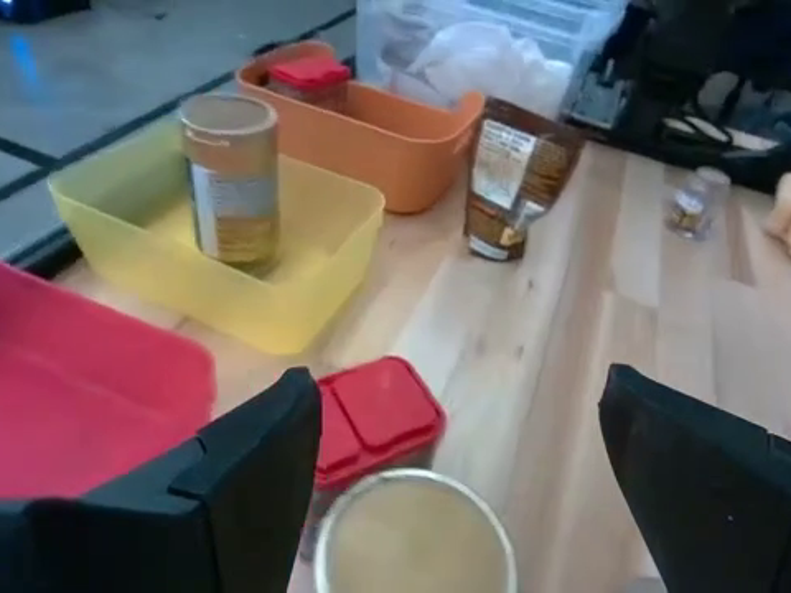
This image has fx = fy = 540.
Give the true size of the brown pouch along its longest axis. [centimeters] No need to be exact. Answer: 12 centimeters
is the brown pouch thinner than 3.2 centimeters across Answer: no
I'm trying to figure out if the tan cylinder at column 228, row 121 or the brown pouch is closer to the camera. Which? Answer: the tan cylinder
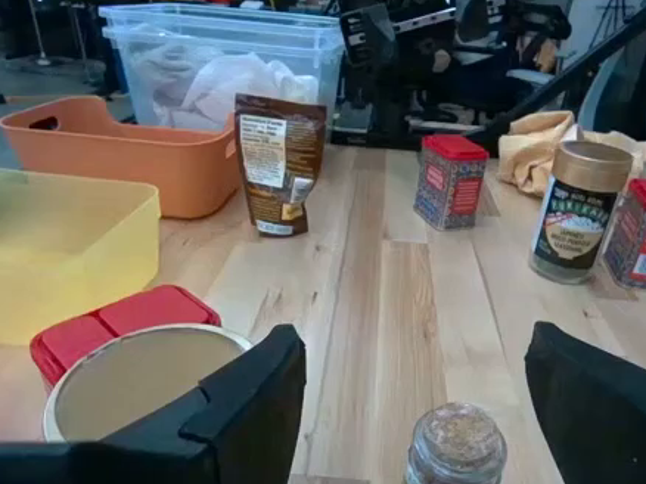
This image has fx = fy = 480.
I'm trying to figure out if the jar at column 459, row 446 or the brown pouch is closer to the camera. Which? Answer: the jar
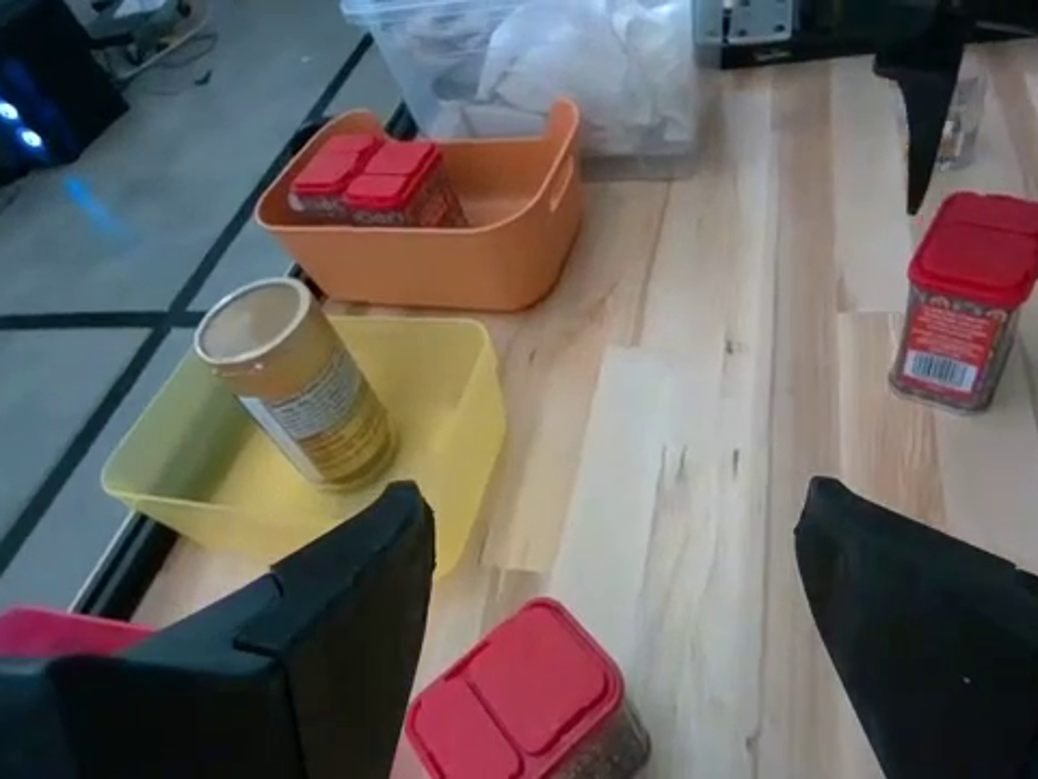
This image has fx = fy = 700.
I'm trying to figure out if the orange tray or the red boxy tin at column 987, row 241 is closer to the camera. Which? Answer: the red boxy tin
